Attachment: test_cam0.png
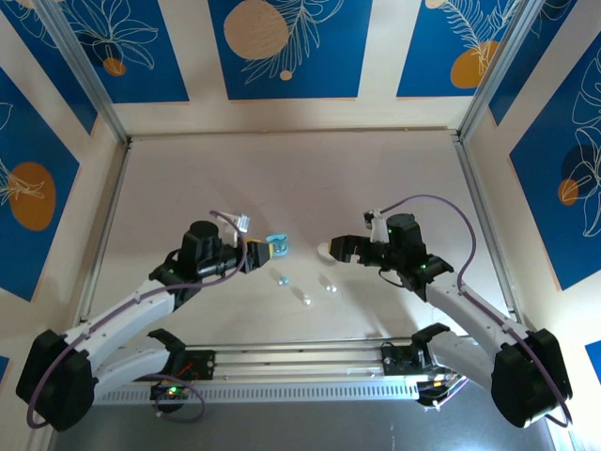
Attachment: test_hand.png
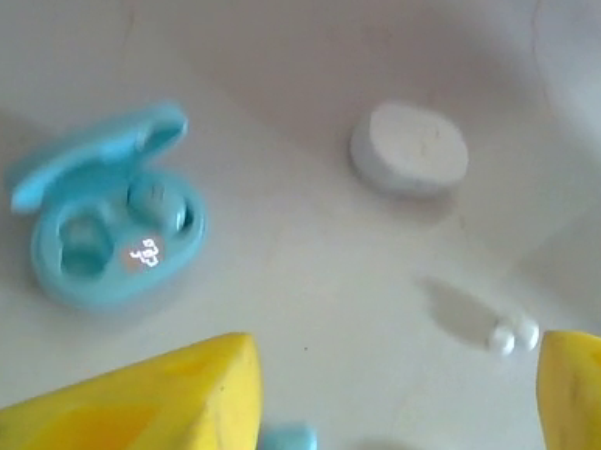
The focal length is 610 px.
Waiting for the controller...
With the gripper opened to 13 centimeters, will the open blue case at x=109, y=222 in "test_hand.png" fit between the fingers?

yep

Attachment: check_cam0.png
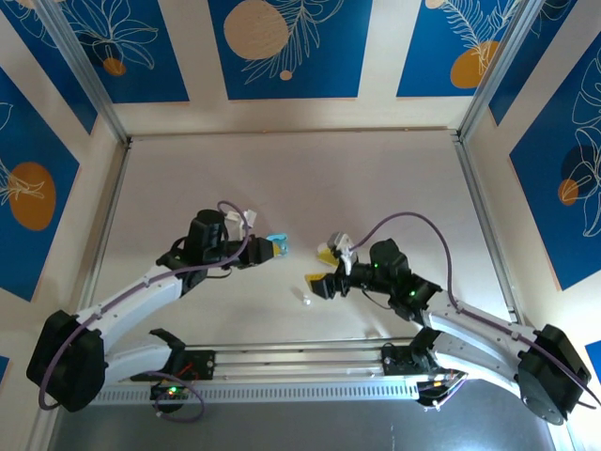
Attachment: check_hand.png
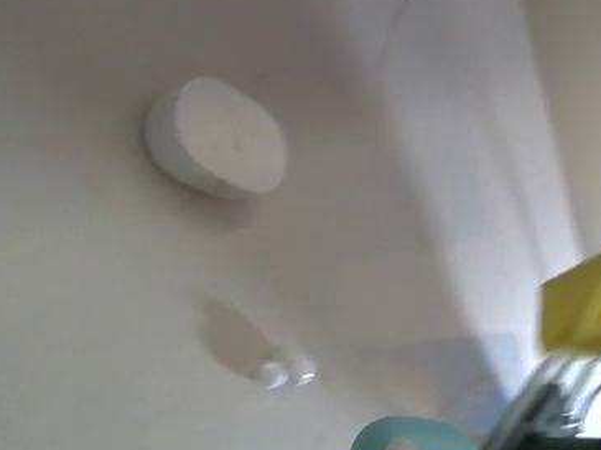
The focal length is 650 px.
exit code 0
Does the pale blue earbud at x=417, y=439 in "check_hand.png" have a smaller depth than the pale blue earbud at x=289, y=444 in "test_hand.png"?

yep

